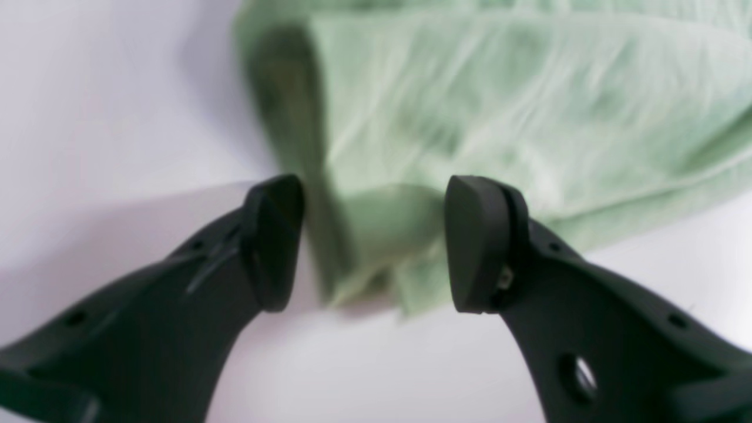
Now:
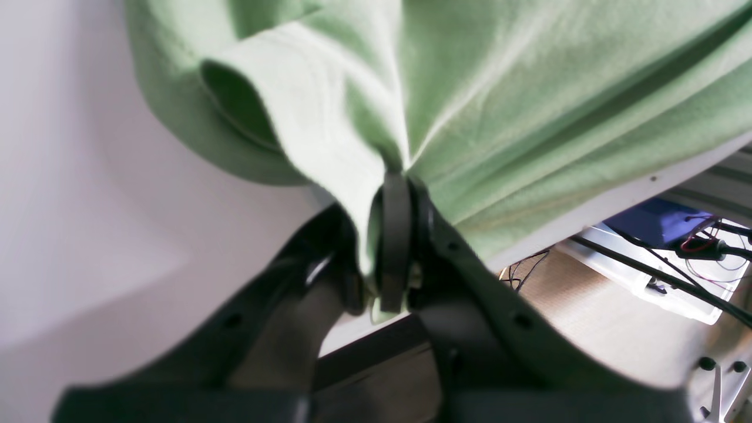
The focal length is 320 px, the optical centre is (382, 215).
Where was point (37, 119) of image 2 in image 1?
out of view
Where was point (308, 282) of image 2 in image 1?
on the gripper
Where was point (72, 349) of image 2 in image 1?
out of view
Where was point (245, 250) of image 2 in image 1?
out of view
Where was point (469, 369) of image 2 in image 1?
on the gripper
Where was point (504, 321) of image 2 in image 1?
on the gripper
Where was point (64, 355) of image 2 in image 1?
out of view
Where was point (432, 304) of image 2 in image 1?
on the gripper
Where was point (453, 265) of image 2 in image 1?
on the gripper
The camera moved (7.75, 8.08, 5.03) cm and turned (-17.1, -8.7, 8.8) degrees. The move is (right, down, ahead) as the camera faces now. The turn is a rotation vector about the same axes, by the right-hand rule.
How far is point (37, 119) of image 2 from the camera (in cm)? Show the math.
Same point in image 1: out of view, so can't triangulate
Depth ≈ 9.0 cm
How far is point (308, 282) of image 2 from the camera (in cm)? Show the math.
Same point in image 1: it moves with the camera, so can't triangulate
Depth ≈ 7.4 cm
